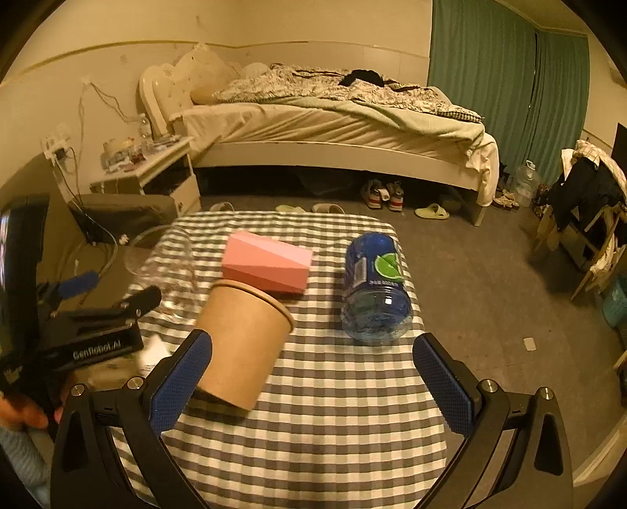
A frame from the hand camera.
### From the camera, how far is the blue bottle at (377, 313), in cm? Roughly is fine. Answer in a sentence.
Relative to the camera, the blue bottle at (377, 313) sits at a depth of 22 centimeters.

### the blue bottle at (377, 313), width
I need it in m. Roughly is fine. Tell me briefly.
The width of the blue bottle at (377, 313) is 0.06 meters.

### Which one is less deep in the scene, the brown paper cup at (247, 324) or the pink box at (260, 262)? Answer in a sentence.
Of the brown paper cup at (247, 324) and the pink box at (260, 262), the shallower in depth is the brown paper cup.

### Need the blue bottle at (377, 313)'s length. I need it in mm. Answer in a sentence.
Measured along its longest side, the blue bottle at (377, 313) is about 122 millimeters.

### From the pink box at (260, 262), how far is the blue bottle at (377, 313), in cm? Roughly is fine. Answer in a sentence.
A string stretched from the pink box at (260, 262) to the blue bottle at (377, 313) would measure 13 centimeters.

